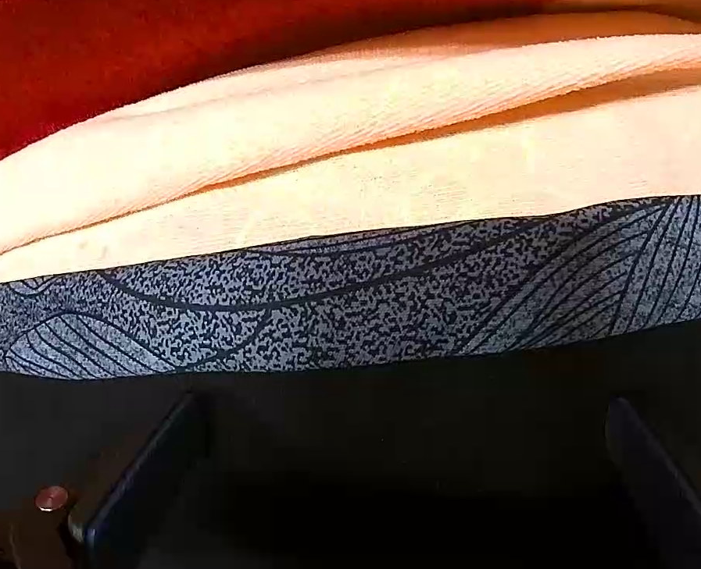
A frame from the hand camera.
In this image, the depth of pixel (492, 219) is roughly 12.4cm.
The direct distance between pixel (681, 356) and pixel (492, 219) works out to 7.3cm.
From the viewpoint of this photo, pixel (687, 129) is 10.7cm away.
Looking through the camera, pixel (194, 268) is about 14.5cm away.
Relative to the camera, pixel (376, 346) sits at a depth of 13.8cm.
Pixel (681, 356) sits 11.8cm from the camera.
The camera sees pixel (324, 322) at a depth of 13.9cm.
